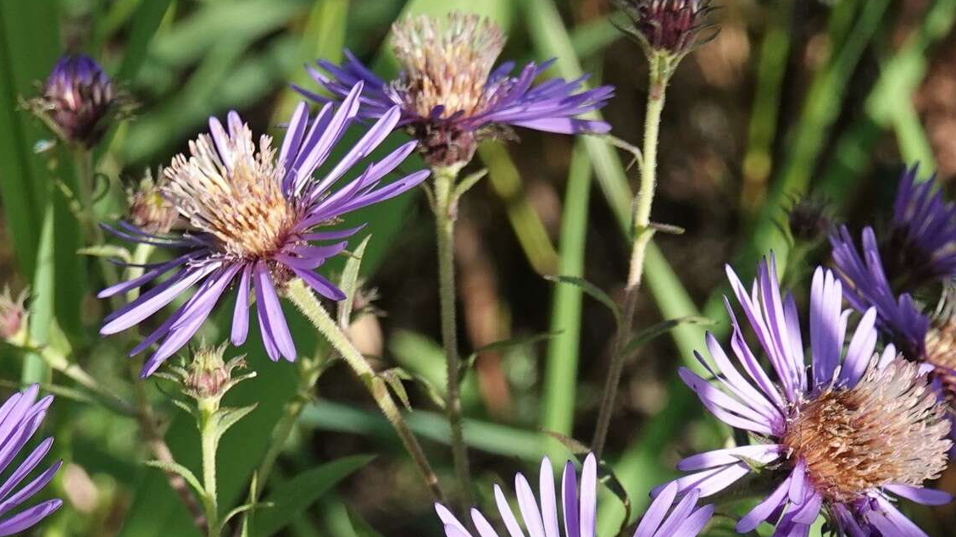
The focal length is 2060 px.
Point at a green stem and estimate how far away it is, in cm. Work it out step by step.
Location: (641, 237)
Edges: (603, 448), (661, 53)
Size in pixels = √((661 − 603)² + (448 − 53)²) = 399 px
Actual size ≈ 4.7 cm
Distance from the camera = focal length × actual size ÷ size in pixels = 2060 × 4.7 ÷ 399 = 24.3 cm
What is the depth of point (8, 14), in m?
0.282
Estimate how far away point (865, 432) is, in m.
0.221
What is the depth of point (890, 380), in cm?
22.3
